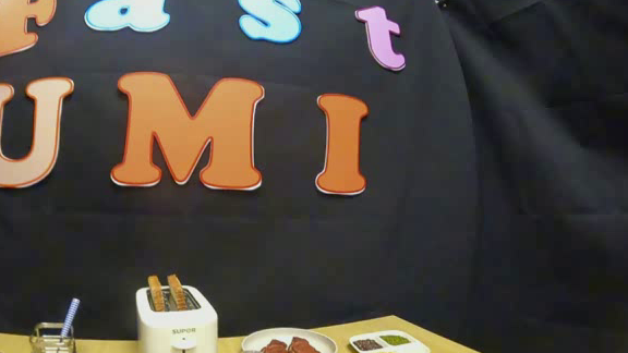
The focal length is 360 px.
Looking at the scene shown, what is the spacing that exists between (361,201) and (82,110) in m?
0.730

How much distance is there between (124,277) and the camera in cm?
64.6

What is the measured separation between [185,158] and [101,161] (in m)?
0.183

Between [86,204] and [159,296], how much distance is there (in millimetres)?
301

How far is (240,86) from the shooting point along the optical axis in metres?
0.820

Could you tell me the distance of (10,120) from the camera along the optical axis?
57.6 centimetres

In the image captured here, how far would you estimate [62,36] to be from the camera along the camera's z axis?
0.657 m

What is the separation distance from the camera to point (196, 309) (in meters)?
0.499

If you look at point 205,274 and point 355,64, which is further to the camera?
point 355,64

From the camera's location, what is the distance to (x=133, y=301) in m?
0.647

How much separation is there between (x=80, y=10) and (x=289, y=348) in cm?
104.0

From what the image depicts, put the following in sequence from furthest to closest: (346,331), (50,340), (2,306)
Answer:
1. (346,331)
2. (2,306)
3. (50,340)

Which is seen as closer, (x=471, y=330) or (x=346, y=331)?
(x=346, y=331)

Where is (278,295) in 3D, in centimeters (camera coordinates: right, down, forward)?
(-7.3, 32.1, 80.2)

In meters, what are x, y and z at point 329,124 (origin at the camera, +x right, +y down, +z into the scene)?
(0.046, -0.154, 0.932)

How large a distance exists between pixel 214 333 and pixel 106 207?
0.398 meters

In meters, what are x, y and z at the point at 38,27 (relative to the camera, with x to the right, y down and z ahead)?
(-0.638, -0.478, 0.636)

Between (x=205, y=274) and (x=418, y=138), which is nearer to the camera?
(x=205, y=274)

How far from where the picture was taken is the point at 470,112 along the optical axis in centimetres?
125.8

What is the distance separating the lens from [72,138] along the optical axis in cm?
63.0

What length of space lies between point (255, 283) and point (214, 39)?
69.1 centimetres

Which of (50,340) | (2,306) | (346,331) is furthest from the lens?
(346,331)

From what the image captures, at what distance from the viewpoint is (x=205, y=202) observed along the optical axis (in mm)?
741
